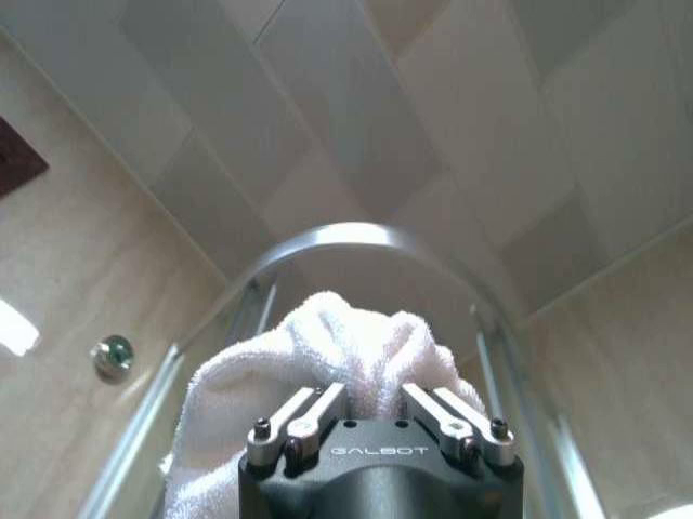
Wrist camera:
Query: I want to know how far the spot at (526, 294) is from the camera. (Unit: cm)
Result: Maybe 126.3cm.
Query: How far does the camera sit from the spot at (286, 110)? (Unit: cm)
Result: Around 104.7cm.
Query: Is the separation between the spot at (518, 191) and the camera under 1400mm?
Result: Yes.
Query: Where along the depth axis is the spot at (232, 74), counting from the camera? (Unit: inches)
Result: Its depth is about 40.2in.
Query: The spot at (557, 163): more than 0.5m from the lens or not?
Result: Yes.
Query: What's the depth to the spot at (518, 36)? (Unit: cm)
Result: Depth: 92.3cm.
